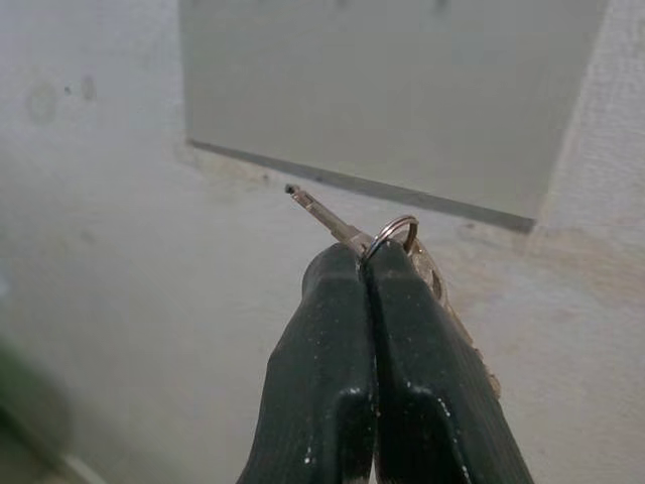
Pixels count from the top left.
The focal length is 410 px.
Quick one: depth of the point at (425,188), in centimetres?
About 26.9 cm from the camera.

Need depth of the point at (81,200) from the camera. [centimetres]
50.9 cm.

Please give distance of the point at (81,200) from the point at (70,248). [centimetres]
That's roughly 9.5 cm.

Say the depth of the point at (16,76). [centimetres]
Roughly 49.8 cm.

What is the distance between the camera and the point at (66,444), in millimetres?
It's about 851 mm away.

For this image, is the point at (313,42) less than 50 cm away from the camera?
Yes

